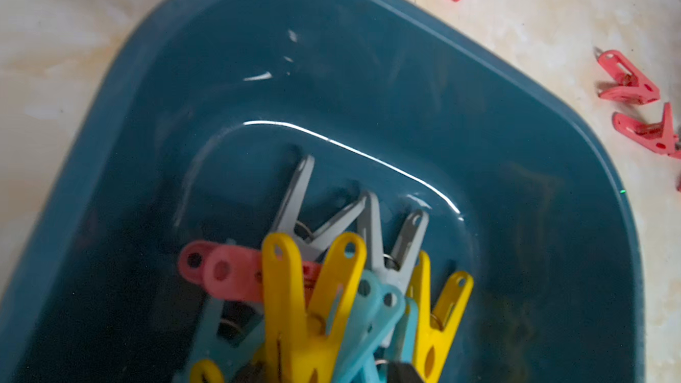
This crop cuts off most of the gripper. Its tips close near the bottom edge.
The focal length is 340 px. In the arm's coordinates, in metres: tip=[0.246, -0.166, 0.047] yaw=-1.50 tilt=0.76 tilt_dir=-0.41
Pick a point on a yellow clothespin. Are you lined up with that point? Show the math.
Yellow clothespin: at (303, 343)
Going straight down, the gripper lands at: (324, 382)
Gap right in the image: about -0.009 m
Gap up in the image: about 0.012 m
Image right, in the arm's axes = (cos(yaw), sin(yaw)) = (cos(-1.50), sin(-1.50)) = (0.071, -0.997)
Image up, in the arm's axes = (-sin(yaw), cos(yaw)) = (0.997, 0.071)
Move = gap right * image right + gap up * image up = -0.009 * (0.071, -0.997) + 0.012 * (0.997, 0.071) = (0.011, 0.010) m
New position = tip + move = (0.246, -0.166) + (0.011, 0.010) = (0.257, -0.156) m
Distance to move = sqrt(0.011^2 + 0.010^2) = 0.015 m
Lined up (within 0.02 m)? 0.015 < 0.02, so yes
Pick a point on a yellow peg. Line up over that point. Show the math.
Yellow peg: at (439, 322)
Going straight down, the gripper lands at: (324, 382)
Gap right in the image: about 0.066 m
Gap up in the image: about 0.006 m
Image right, in the arm's axes = (cos(yaw), sin(yaw)) = (cos(-1.50), sin(-1.50)) = (0.071, -0.997)
Image up, in the arm's axes = (-sin(yaw), cos(yaw)) = (0.997, 0.071)
Move = gap right * image right + gap up * image up = 0.066 * (0.071, -0.997) + 0.006 * (0.997, 0.071) = (0.011, -0.065) m
New position = tip + move = (0.246, -0.166) + (0.011, -0.065) = (0.257, -0.231) m
Distance to move = sqrt(0.011^2 + (-0.065)^2) = 0.066 m
Lined up before the move (within 0.02 m)? 0.066 >= 0.02, so no
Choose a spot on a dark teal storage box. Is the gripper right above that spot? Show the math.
Dark teal storage box: at (283, 62)
Going straight down, the gripper lands at: (324, 382)
Gap right in the image: about -0.014 m
Gap up in the image: about 0.087 m
Image right, in the arm's axes = (cos(yaw), sin(yaw)) = (cos(-1.50), sin(-1.50)) = (0.071, -0.997)
Image up, in the arm's axes = (-sin(yaw), cos(yaw)) = (0.997, 0.071)
Move = gap right * image right + gap up * image up = -0.014 * (0.071, -0.997) + 0.087 * (0.997, 0.071) = (0.086, 0.020) m
New position = tip + move = (0.246, -0.166) + (0.086, 0.020) = (0.332, -0.146) m
Distance to move = sqrt(0.086^2 + 0.020^2) = 0.088 m
Lined up (within 0.02 m)? 0.088 >= 0.02, so no
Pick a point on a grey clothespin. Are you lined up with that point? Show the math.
Grey clothespin: at (313, 245)
Going straight down, the gripper lands at: (324, 382)
Gap right in the image: about 0.006 m (as if seen from straight overhead; perspective puts the point's pixel left of the landing spot)
Gap up in the image: about 0.036 m
Image right, in the arm's axes = (cos(yaw), sin(yaw)) = (cos(-1.50), sin(-1.50)) = (0.071, -0.997)
Image up, in the arm's axes = (-sin(yaw), cos(yaw)) = (0.997, 0.071)
Move = gap right * image right + gap up * image up = 0.006 * (0.071, -0.997) + 0.036 * (0.997, 0.071) = (0.036, -0.003) m
New position = tip + move = (0.246, -0.166) + (0.036, -0.003) = (0.282, -0.169) m
Distance to move = sqrt(0.036^2 + (-0.003)^2) = 0.036 m
Lined up (within 0.02 m)? 0.036 >= 0.02, so no
